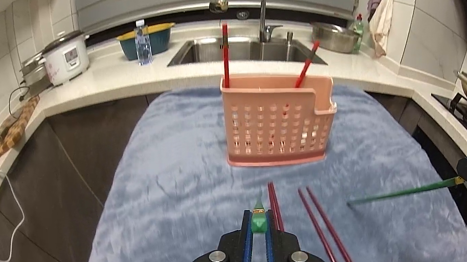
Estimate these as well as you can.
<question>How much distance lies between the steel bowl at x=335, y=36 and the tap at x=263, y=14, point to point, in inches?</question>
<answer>Approx. 13.7 inches.</answer>
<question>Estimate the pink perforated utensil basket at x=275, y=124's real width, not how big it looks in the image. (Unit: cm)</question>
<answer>Approx. 18.0 centimetres.</answer>
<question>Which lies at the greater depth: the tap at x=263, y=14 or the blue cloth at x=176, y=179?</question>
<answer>The tap.</answer>
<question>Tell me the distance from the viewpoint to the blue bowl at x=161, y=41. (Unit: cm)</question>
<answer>Approx. 70.7 centimetres.</answer>
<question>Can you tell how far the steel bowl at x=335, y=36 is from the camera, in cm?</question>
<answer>Approx. 79.9 centimetres.</answer>
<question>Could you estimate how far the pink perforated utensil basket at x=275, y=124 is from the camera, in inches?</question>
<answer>Approx. 12.6 inches.</answer>
